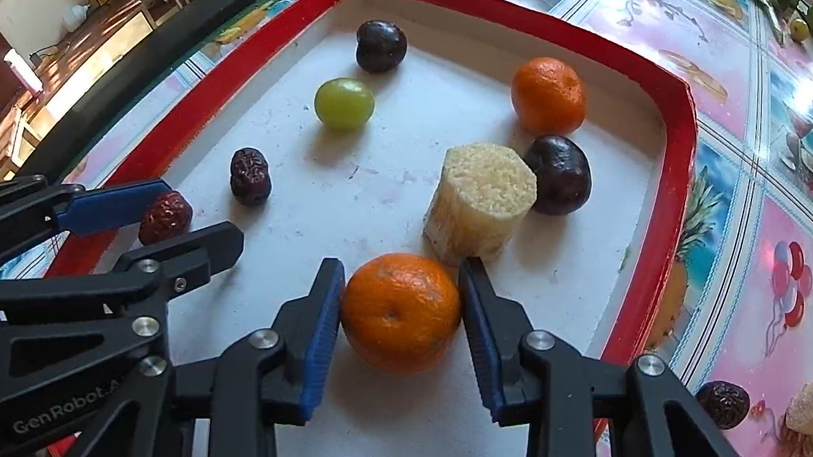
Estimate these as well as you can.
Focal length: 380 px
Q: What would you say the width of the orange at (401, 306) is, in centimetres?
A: About 3.3 centimetres, judging by the image.
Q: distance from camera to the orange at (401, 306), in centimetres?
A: Roughly 9.5 centimetres.
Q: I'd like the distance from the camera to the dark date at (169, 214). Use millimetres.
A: The depth is 138 millimetres.
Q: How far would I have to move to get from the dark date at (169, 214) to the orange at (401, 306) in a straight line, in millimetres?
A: Somewhere around 108 millimetres.
